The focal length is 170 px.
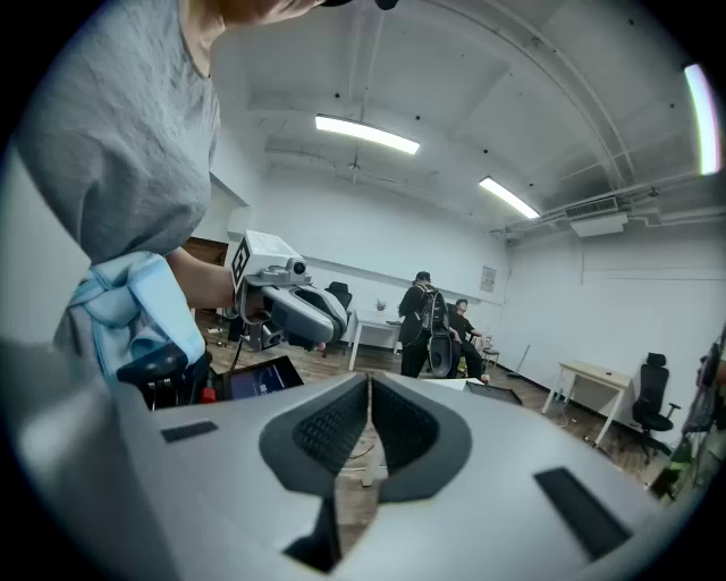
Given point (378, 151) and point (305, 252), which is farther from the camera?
point (305, 252)

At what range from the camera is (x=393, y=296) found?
3.001m

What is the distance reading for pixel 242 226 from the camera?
239.0 cm

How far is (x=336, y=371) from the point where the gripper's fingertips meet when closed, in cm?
216.3

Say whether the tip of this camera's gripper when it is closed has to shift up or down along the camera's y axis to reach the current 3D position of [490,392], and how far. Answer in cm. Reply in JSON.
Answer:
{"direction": "down", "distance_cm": 40.0}

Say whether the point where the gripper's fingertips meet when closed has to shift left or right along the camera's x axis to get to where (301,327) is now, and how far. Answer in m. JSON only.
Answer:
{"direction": "left", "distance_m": 0.066}

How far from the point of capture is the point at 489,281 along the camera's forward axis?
326.0 centimetres

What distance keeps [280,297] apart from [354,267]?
269.1 cm

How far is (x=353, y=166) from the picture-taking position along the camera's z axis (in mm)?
2313

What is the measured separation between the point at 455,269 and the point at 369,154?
8.256ft

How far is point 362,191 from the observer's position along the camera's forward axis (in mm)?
2785

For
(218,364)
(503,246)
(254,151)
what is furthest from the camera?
(503,246)

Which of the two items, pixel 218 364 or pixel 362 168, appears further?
pixel 362 168

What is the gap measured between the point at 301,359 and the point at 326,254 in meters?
1.649

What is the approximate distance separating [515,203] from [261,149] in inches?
151.28

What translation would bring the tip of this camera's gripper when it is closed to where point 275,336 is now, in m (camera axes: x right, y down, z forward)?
(-0.116, 0.011, 0.102)

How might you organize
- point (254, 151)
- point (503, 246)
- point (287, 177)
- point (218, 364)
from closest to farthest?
1. point (218, 364)
2. point (254, 151)
3. point (287, 177)
4. point (503, 246)

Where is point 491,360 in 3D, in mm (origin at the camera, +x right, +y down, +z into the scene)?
(2729, 1587, 3152)

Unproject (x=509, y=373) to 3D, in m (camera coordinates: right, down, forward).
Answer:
(2.822, 1.702, 2.632)

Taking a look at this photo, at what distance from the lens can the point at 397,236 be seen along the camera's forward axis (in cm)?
292.2

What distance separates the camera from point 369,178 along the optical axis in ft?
8.563

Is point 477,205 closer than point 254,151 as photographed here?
No

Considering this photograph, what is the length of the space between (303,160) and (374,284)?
2440 millimetres

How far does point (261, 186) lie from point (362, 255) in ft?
7.181

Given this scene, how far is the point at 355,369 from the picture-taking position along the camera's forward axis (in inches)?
86.04

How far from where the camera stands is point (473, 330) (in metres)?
2.542

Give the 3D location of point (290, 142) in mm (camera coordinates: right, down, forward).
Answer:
(-1188, -2257, 2051)
